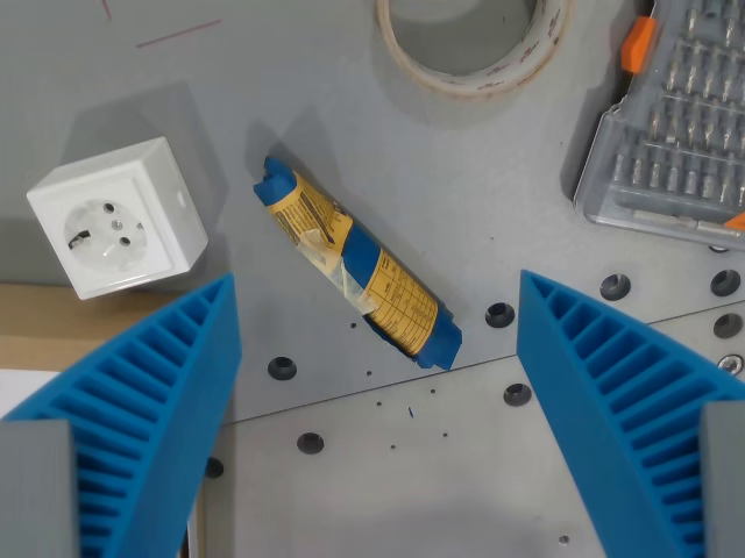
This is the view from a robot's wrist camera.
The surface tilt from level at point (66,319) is 87 deg.
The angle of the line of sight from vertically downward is 25 deg.
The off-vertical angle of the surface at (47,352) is 88 deg.
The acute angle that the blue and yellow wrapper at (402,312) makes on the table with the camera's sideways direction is 46 deg.
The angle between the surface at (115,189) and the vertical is 80 deg.
